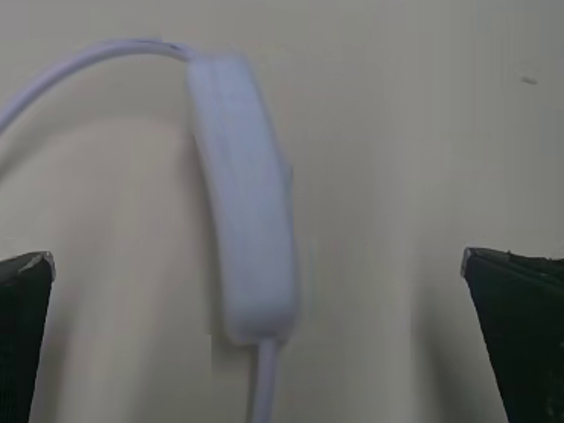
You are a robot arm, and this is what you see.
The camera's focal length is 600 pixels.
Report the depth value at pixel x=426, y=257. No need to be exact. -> Looks like 14 cm.
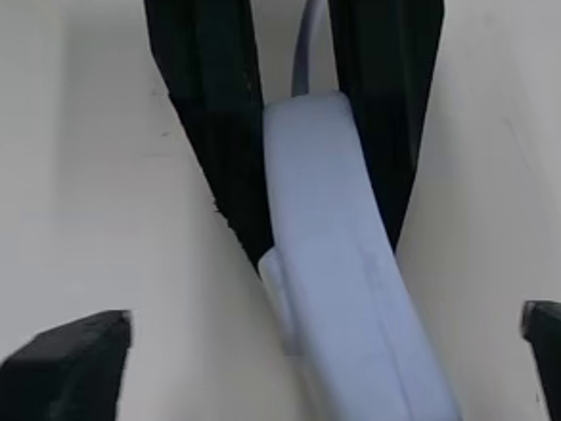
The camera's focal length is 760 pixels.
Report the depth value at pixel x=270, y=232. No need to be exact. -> Looks like 11 cm.
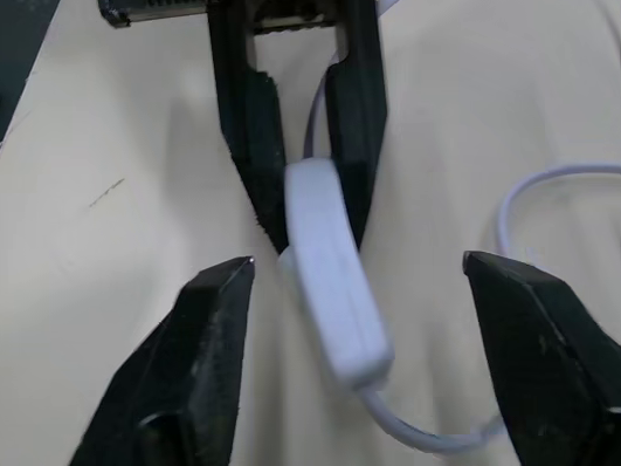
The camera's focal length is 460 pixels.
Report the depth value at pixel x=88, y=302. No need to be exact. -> Looks like 16 cm.
